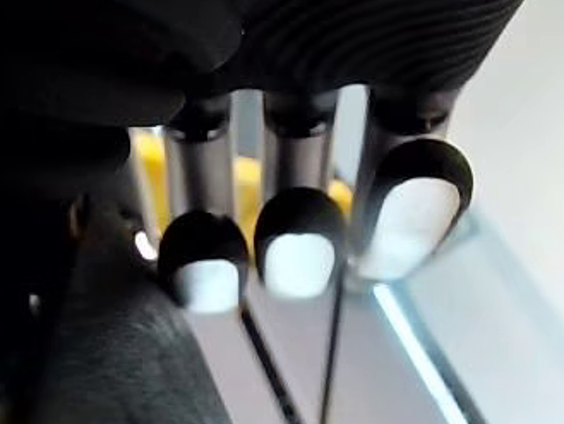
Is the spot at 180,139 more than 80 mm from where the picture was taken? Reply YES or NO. YES.
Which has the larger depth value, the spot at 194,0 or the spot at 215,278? spot at 215,278
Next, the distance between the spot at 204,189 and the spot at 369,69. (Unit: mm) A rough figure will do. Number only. 49
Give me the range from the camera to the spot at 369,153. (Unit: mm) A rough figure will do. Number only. 118
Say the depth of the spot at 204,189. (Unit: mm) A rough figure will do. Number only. 128
